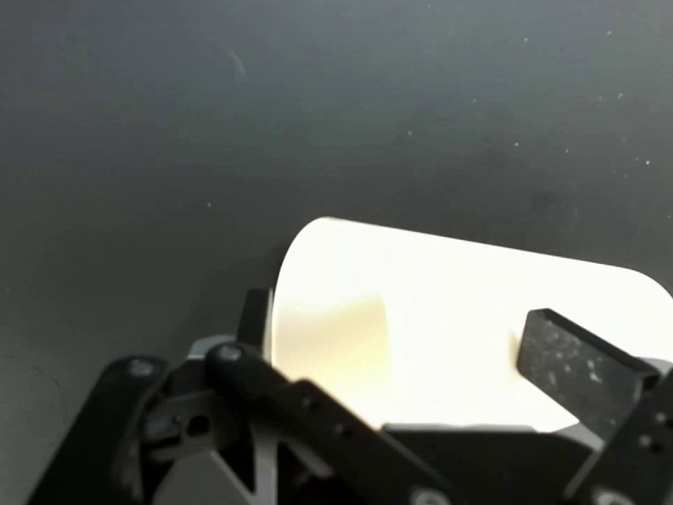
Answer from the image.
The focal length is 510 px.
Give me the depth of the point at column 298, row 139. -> 19.7cm
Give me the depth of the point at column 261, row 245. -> 20.1cm
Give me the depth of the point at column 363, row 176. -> 21.1cm
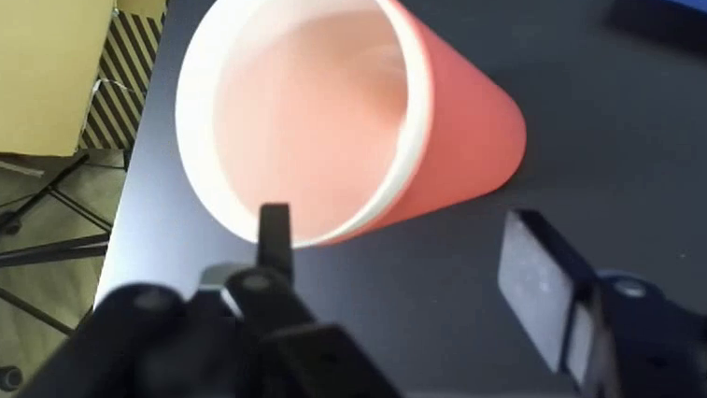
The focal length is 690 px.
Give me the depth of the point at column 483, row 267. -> 35.5cm
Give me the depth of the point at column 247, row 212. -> 21.9cm
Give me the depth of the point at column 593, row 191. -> 32.8cm
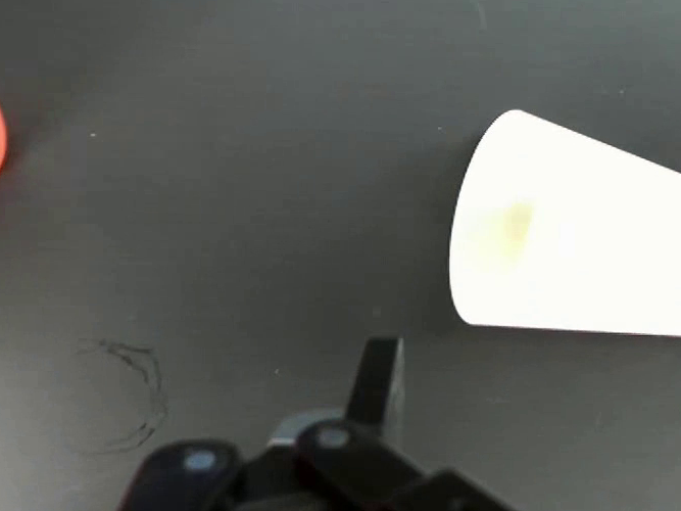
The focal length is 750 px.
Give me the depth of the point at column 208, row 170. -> 34.1cm
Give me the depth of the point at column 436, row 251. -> 35.4cm
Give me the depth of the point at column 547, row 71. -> 33.2cm
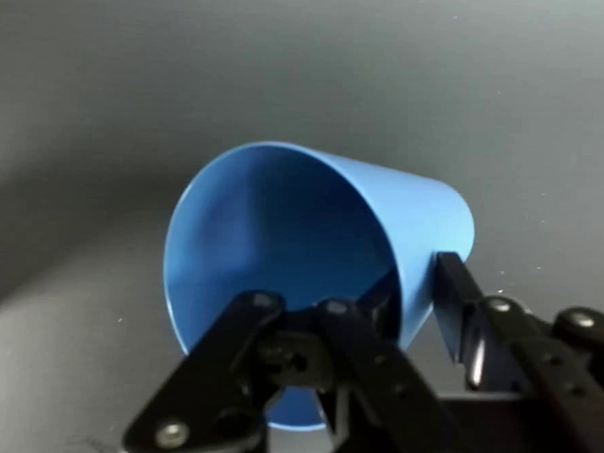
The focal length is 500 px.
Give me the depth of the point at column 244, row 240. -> 20.1cm
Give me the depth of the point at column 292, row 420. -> 10.4cm
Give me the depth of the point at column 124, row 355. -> 31.8cm
